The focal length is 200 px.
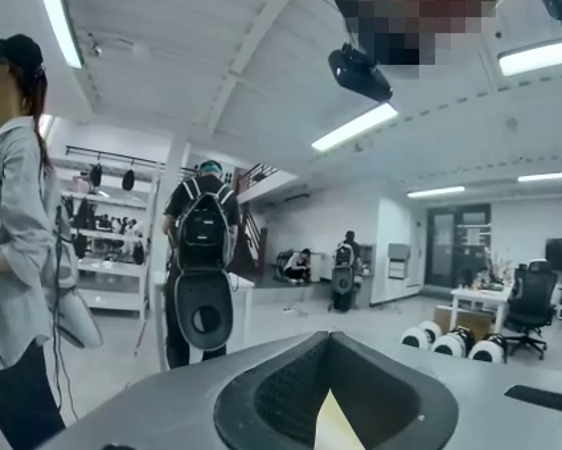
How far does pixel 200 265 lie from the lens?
3.729ft

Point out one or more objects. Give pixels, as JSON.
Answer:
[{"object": "person", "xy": [8, 254]}]

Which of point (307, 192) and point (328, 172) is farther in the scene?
point (307, 192)

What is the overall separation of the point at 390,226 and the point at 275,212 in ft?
13.020

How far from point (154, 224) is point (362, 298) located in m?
3.800

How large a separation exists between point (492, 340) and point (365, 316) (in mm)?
2063

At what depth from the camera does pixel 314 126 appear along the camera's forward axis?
270.5 centimetres

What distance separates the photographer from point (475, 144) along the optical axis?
1996mm

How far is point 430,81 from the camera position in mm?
1394

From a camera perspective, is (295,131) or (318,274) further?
(318,274)

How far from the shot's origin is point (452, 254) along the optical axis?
3.868m

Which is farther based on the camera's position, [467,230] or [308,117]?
[467,230]

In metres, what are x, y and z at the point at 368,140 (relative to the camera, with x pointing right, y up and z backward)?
(1.247, 1.272, -2.655)

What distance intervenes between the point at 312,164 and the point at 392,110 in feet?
7.917

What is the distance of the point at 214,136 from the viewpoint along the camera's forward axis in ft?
10.643

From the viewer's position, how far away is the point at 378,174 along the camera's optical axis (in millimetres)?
3870

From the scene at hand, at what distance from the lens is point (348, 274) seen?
330.1 centimetres

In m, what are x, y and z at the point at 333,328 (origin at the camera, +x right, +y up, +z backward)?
(0.685, -1.438, -2.479)
